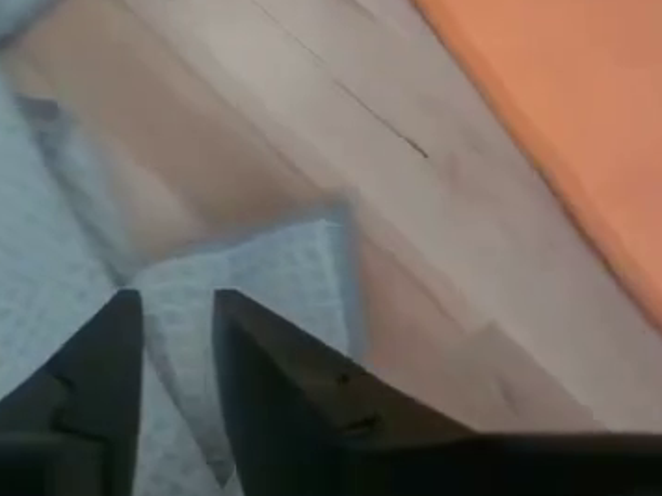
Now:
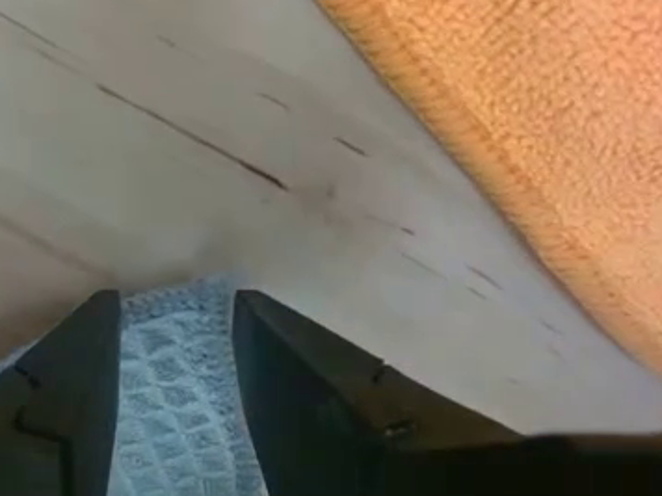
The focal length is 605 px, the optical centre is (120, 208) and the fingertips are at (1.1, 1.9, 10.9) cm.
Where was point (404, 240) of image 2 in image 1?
[493, 201]
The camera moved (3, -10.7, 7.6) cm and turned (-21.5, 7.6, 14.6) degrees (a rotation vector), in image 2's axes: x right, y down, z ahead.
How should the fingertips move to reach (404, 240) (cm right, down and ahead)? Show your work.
Same point in image 1: (493, 201)
Lens distortion: small
With the camera's turn undone = (493, 201) rotated by (21.5, -7.6, -14.6) degrees = (379, -118)
Shift in y = -118 - 240 = -358 px
Pixels from centre = -118 - 208 = -326 px
Depth = (focal length · move down - pixels from centre · move ahead) / shift = (605 · (-10.7) - (-326) · 7.6) / (-358) = (-6473.5 - (-2477.6)) / (-358) = -3995.9 / (-358) = 11.2 cm
Right of the camera = (x - centre x) · depth / focal length = (404 - 120) · 11.2 / 605 = 5.3 cm
Down from the camera = (y - centre y) · depth / focal length = (240 - 208) · 11.2 / 605 = 0.6 cm
From the fingertips = (right, down, depth) - fingertips = (5.3, 0.6, 11.2) - (1.1, 1.9, 10.9) = (4.2, -1.3, 0.3) cm
If I closed now, would that point be between the fingertips? maybe
